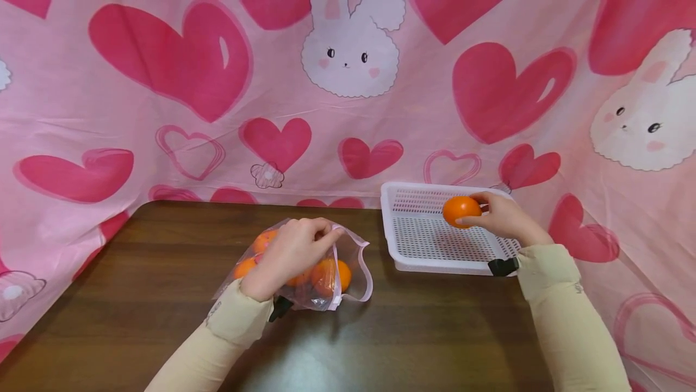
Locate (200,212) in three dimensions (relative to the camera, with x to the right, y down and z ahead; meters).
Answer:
(-0.385, 0.050, 0.655)

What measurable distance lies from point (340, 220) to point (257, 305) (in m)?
0.41

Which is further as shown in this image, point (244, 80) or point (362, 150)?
point (362, 150)

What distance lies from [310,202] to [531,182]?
1.911 ft

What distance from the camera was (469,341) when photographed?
1.539 feet

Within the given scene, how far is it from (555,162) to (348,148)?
1.572 ft

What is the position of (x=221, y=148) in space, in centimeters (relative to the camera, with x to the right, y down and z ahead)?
(-28.8, -11.5, 56.9)

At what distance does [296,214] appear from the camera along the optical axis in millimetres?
727

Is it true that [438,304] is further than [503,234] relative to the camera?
Yes

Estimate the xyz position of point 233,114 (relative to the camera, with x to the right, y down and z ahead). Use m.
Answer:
(-0.231, -0.178, 0.504)

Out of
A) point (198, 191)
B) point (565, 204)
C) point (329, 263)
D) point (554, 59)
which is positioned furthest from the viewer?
point (198, 191)

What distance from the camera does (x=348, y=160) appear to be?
597 mm

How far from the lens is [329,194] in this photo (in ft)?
2.22

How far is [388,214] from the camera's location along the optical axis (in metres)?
0.57

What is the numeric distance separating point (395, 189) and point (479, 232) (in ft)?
0.84

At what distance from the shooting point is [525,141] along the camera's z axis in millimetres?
598

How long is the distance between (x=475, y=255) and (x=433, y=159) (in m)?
0.28

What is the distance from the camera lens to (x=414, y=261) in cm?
48.8

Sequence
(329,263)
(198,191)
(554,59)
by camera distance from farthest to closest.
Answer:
(198,191), (554,59), (329,263)

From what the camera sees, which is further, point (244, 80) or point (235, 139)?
point (235, 139)

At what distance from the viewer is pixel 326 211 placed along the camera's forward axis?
29.29 inches

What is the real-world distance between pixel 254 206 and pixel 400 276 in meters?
0.44

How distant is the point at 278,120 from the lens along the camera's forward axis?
54.2 cm
